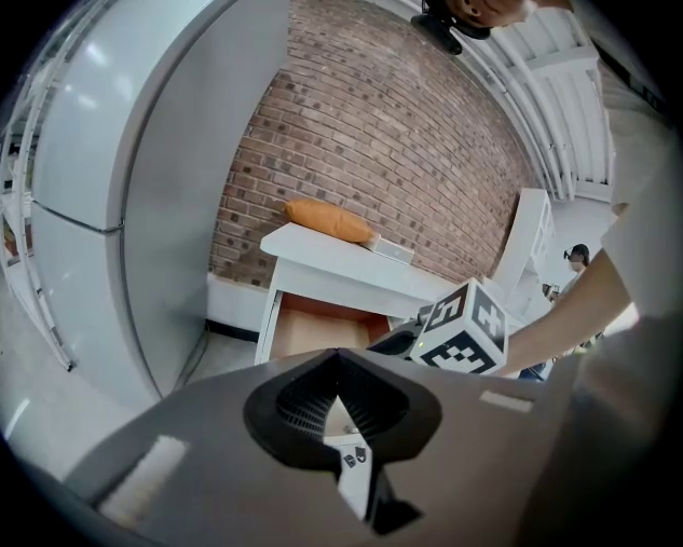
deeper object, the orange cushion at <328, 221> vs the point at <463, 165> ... The point at <463, 165>.
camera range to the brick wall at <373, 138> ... 27.1 inches.
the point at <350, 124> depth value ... 25.1 inches.
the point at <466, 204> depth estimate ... 38.5 inches.
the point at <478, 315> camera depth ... 4.4 inches.
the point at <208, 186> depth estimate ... 17.3 inches.
